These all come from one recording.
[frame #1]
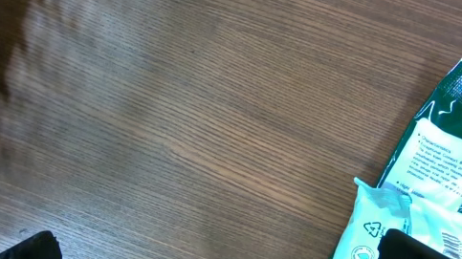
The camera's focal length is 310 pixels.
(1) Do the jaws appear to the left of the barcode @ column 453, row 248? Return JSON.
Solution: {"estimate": true}
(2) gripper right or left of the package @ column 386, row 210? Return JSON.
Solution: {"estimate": "left"}
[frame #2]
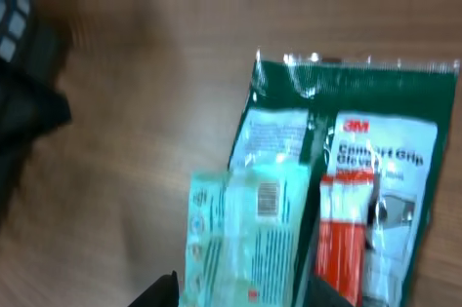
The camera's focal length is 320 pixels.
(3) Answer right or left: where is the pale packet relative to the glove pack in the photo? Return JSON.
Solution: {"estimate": "left"}
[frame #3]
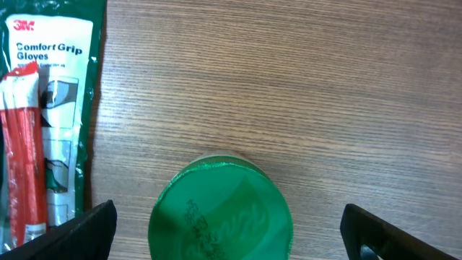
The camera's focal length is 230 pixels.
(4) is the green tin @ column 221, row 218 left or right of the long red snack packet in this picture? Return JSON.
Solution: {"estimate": "right"}
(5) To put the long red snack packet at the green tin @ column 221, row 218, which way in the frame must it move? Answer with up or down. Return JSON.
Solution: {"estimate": "down"}
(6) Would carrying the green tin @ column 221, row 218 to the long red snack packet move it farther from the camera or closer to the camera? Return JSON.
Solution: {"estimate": "farther"}
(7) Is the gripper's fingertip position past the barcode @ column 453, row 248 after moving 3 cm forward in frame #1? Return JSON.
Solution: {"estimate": false}
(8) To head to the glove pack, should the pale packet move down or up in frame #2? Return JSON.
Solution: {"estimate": "up"}
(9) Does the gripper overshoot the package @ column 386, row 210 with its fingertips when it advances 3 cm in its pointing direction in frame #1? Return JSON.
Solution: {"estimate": false}
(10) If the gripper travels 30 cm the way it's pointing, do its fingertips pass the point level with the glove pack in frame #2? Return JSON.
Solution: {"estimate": true}
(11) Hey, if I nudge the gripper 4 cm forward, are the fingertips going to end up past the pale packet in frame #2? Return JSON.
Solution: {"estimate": false}
